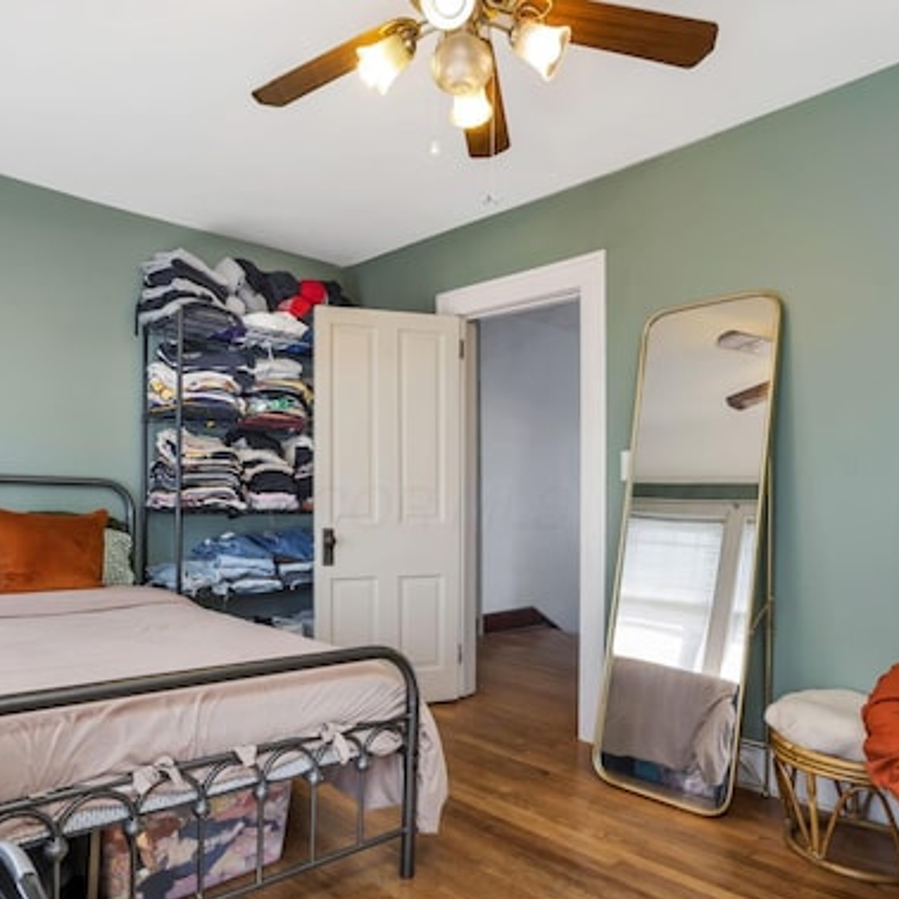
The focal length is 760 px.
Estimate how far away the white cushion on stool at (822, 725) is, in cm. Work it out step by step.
Edge pixels: (766, 724), (864, 724)
Actual span across the line of sight ≈ 29.5 cm
Span in pixels = 864 − 766 = 98 px
Depth = focal length × actual span / span in pixels = 760 × 29.5 / 98 = 228.8 cm
